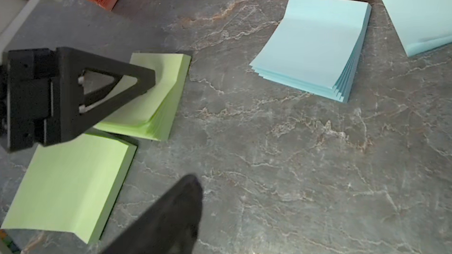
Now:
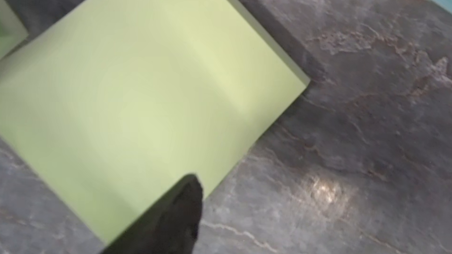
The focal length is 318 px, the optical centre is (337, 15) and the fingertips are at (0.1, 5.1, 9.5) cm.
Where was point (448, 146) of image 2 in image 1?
[340, 169]
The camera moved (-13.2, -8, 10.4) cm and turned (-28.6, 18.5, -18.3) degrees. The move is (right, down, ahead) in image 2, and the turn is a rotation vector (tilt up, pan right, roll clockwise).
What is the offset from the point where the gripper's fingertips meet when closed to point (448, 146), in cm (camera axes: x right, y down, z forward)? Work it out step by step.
Match in image 1: (340, 169)
Lens distortion: small
Corrected for the turn = (340, 169) rotated by (28.6, -18.5, 18.3) degrees = (216, -18)
Disparity in x = 216 - 448 = -232 px
Pixels from centre = 216 - 337 = -121 px
Depth = (focal length * move right - pixels from centre * move ahead) / disparity = (318 * (-13.2) - (-121) * 10.4) / (-232) = (-4197.6 - (-1258.4)) / (-232) = -2939.2 / (-232) = 12.7 cm
Right of the camera: about 4.5 cm
Down from the camera: about 4.9 cm
From the fingertips = (right, down, depth) - fingertips = (4.5, 4.9, 12.7) - (0.1, 5.1, 9.5) = (4.4, -0.2, 3.2) cm
If I closed now, would that point be between the fingertips? no
